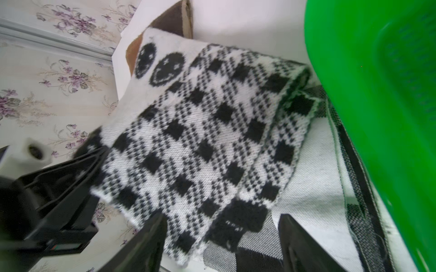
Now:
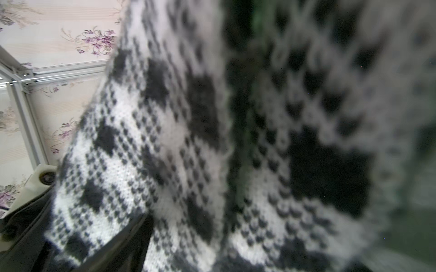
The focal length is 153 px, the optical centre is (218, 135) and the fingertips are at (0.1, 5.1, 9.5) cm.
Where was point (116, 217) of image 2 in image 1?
[166, 178]
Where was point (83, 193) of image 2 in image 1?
[144, 160]
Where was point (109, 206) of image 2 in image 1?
[163, 170]
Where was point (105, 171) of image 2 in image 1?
[168, 149]
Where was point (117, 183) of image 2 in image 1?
[173, 157]
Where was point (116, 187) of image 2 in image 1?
[172, 159]
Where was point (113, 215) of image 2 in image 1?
[164, 177]
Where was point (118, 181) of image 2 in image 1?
[175, 156]
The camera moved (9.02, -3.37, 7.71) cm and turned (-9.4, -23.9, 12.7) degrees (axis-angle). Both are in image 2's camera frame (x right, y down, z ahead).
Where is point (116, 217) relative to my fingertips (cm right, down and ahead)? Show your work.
Match in image 1: (166, 178)
Lens distortion: small
With the camera's turn undone = (166, 178) rotated by (9.4, 23.9, -12.7) degrees = (239, 153)
Parallax in x = 239 - 116 = 123 px
Pixels from centre = 239 - 218 = 21 px
Depth = (focal length * move right - pixels from centre * move ahead) / parallax = (153 * 9.02 - 21 * 7.71) / 123 = (1380.06 - 161.91) / 123 = 1218.15 / 123 = 9.9 cm
Right of the camera: about -6.6 cm
Down from the camera: about 5.0 cm
Offset = (right, down, depth) - fingertips = (-6.6, 5.0, 9.9) - (0.1, 5.1, 9.5) = (-6.7, -0.1, 0.4) cm
Between the fingers? no
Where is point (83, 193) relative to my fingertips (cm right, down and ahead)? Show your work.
Match in image 1: (144, 160)
Lens distortion: small
With the camera's turn undone = (144, 160) rotated by (9.4, 23.9, -12.7) degrees = (217, 141)
Parallax in x = 217 - 83 = 134 px
Pixels from centre = 217 - 218 = -1 px
Depth = (focal length * move right - pixels from centre * move ahead) / parallax = (153 * 9.02 - (-1) * 7.71) / 134 = (1380.06 - (-7.71)) / 134 = 1387.77 / 134 = 10.4 cm
Right of the camera: about -9.2 cm
Down from the camera: about 3.7 cm
Offset = (right, down, depth) - fingertips = (-9.2, 3.7, 10.4) - (0.1, 5.1, 9.5) = (-9.3, -1.4, 0.9) cm
Between the fingers? no
